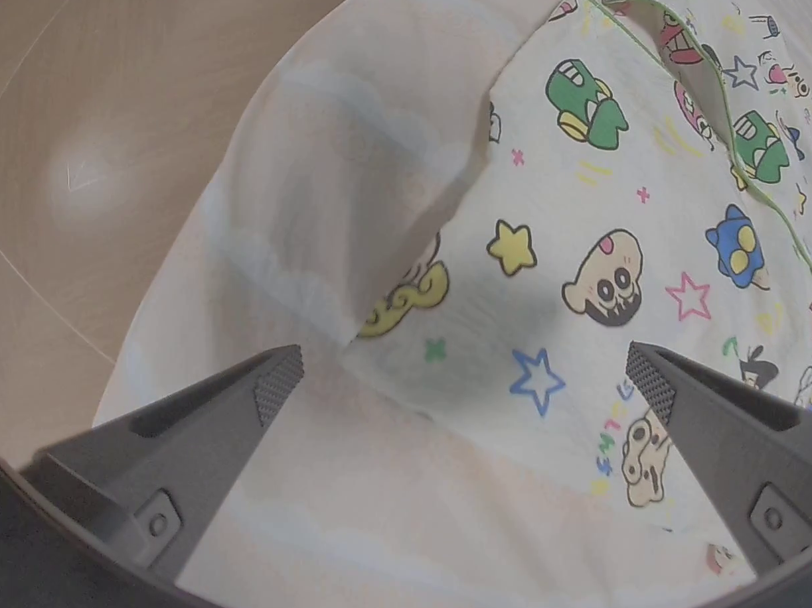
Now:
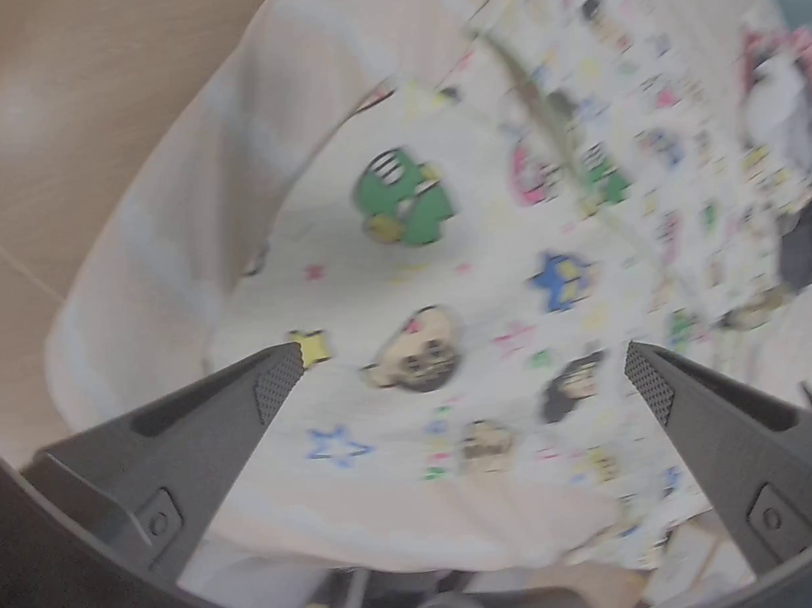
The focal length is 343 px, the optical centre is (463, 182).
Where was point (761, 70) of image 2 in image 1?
out of view
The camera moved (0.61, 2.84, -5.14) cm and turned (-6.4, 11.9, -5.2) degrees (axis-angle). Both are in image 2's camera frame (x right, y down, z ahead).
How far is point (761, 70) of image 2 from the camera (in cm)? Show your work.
Match in image 1: out of view, so can't triangulate
Estimated depth ≈ 42.5 cm
